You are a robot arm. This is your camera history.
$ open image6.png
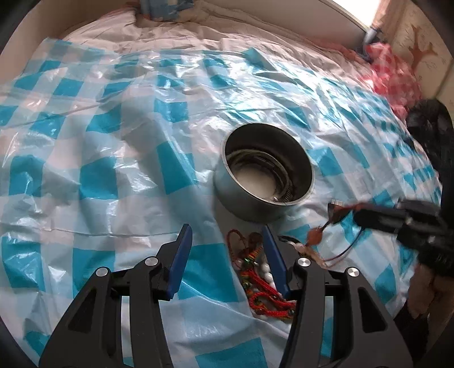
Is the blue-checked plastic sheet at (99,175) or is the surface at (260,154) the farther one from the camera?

the surface at (260,154)

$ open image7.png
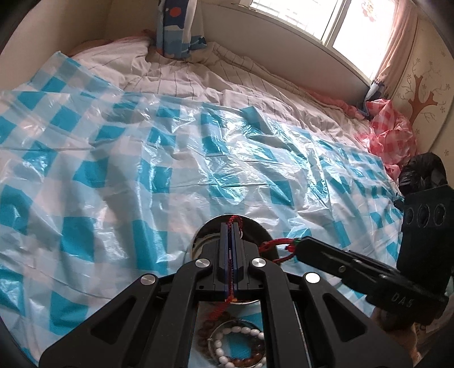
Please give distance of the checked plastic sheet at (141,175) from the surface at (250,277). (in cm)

20cm

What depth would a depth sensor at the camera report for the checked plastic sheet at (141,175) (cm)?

22cm

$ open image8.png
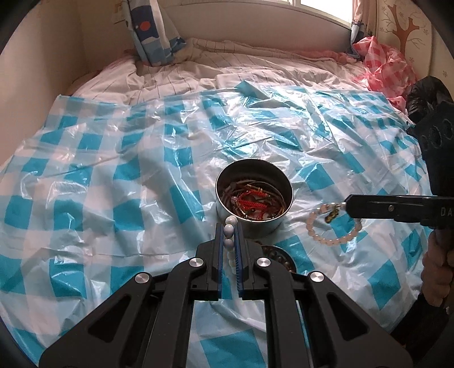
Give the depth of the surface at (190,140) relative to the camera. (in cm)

34cm

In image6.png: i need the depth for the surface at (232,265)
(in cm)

14cm

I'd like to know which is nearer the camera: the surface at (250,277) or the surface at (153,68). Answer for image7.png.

the surface at (250,277)

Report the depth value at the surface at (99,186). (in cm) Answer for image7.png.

20cm

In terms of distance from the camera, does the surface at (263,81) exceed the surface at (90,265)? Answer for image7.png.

yes

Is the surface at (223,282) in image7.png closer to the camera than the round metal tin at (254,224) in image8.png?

yes

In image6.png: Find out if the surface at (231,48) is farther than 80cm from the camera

no

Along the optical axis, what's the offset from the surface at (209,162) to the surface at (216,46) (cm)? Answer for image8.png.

46cm

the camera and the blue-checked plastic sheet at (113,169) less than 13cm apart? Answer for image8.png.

no

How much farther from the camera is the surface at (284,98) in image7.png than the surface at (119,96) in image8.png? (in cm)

19cm

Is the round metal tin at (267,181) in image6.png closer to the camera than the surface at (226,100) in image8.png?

yes

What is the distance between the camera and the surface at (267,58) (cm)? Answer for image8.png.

75cm

